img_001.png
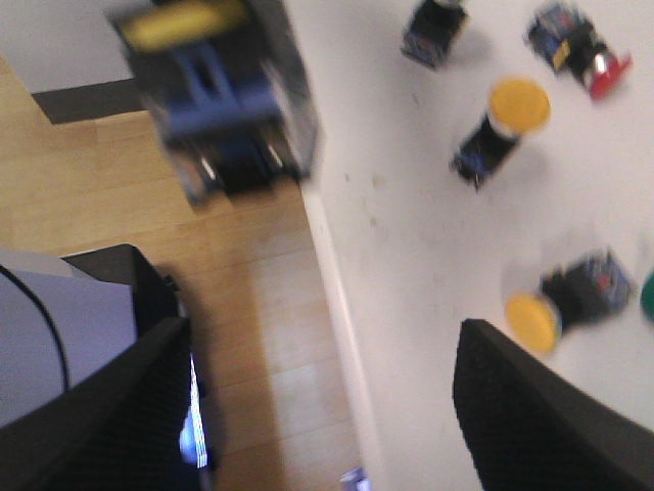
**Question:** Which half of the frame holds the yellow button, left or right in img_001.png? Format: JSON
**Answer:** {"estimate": "right"}

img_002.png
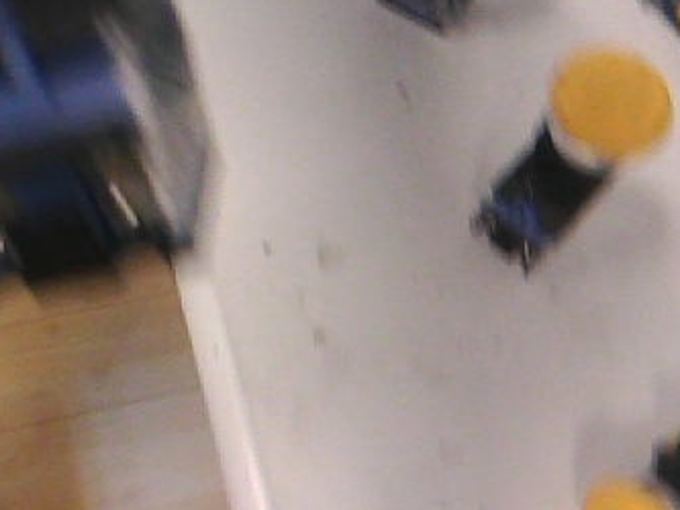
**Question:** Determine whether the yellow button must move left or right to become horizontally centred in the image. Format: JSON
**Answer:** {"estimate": "left"}

